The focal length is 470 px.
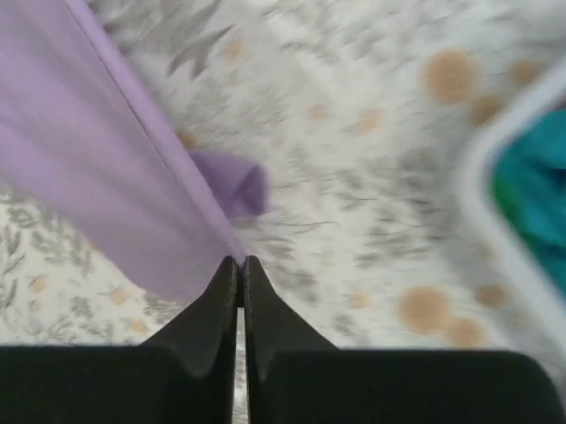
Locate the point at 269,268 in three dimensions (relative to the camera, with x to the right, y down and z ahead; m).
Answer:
(-0.011, 0.045, 0.377)

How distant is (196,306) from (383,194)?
0.952 feet

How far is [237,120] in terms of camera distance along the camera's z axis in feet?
1.18

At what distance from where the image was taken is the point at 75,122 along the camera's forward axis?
34.4cm

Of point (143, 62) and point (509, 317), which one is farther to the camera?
point (509, 317)

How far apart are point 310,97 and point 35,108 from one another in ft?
0.69

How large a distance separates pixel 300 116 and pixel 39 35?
207mm

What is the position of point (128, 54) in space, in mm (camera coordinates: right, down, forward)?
(-119, -122, 350)

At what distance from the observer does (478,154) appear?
265 millimetres

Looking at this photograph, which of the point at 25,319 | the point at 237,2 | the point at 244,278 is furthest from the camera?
the point at 25,319

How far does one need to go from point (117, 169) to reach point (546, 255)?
30.8cm

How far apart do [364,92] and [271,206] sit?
0.370 ft

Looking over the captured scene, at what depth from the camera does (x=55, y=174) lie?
1.163 ft

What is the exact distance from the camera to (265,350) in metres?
0.08

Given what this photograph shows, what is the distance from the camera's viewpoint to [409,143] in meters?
0.37

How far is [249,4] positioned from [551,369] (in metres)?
0.38

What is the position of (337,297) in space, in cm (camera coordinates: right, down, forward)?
(4.4, 6.9, 38.3)

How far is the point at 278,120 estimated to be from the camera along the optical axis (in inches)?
14.24

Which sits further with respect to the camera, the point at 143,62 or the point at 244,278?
the point at 143,62

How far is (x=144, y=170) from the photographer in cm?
35.0

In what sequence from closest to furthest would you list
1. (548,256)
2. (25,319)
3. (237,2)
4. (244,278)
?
(244,278), (548,256), (237,2), (25,319)

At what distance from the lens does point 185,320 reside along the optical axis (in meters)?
0.09

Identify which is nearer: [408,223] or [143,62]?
[143,62]
